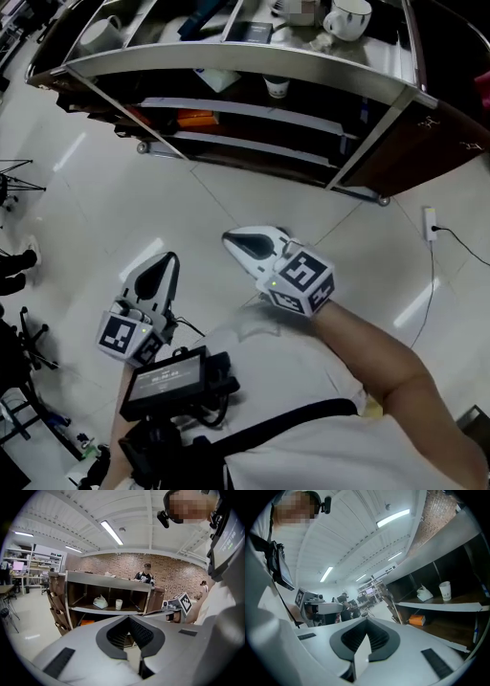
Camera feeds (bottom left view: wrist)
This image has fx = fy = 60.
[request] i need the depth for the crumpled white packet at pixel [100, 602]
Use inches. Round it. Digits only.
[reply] 21
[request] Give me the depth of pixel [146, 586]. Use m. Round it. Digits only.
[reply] 0.50
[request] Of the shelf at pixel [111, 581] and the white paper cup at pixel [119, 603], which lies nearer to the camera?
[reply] shelf
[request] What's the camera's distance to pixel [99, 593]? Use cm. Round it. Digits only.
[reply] 80
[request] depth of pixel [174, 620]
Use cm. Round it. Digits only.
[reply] 14
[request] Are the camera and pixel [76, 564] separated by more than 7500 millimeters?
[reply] no
